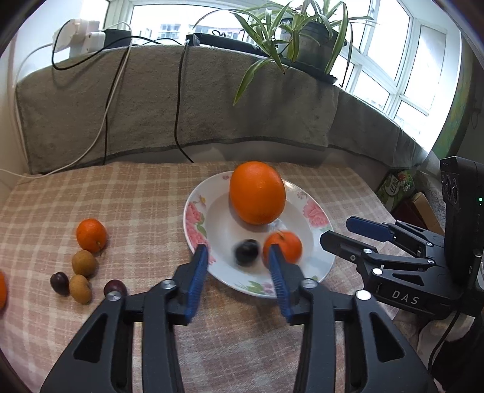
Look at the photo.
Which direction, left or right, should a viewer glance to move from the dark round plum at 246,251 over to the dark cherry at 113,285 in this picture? left
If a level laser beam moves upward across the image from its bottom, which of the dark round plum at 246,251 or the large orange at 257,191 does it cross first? the dark round plum
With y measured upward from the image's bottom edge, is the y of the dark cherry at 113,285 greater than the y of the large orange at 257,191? no
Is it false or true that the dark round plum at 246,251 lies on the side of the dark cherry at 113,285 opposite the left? true
